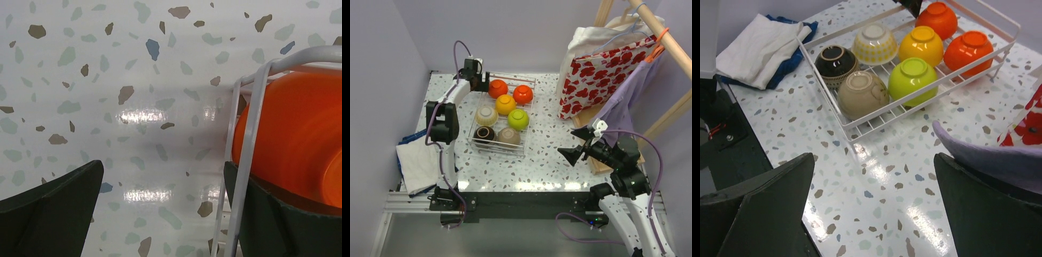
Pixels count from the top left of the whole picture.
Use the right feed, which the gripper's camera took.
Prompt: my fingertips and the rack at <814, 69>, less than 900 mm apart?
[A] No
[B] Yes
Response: [B] Yes

